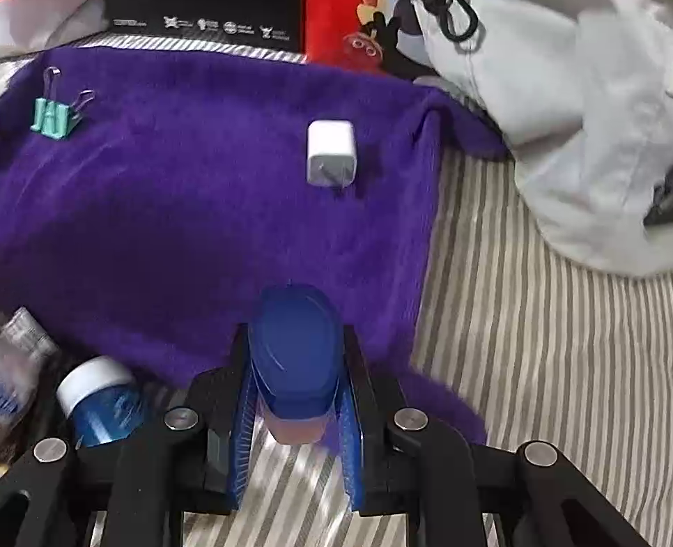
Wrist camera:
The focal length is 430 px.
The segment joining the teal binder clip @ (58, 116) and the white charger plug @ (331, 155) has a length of 21 centimetres.
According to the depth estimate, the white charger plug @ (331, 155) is 23 centimetres from the camera.
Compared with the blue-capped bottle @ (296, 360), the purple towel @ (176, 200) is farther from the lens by 14 centimetres.
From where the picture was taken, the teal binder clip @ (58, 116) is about 25 centimetres away.
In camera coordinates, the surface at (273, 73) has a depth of 26 centimetres.
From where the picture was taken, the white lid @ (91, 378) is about 15 centimetres away.
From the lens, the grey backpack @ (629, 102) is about 15 centimetres away.
